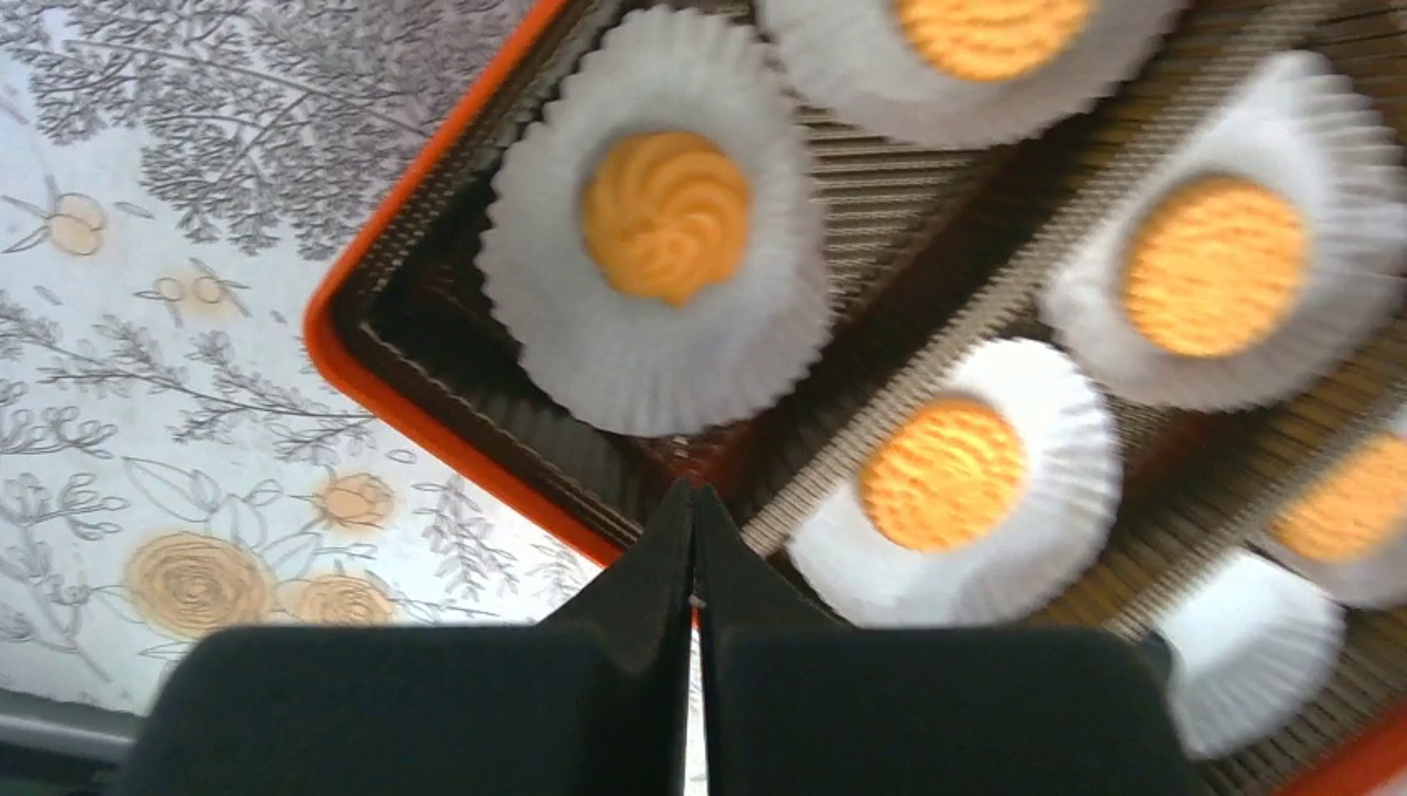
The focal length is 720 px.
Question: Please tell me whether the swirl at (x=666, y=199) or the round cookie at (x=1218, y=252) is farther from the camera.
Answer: The round cookie

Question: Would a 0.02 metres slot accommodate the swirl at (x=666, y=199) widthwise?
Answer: No

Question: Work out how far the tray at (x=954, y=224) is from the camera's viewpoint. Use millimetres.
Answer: 178 millimetres

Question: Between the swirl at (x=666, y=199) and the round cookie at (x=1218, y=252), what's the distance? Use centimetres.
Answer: 15 centimetres

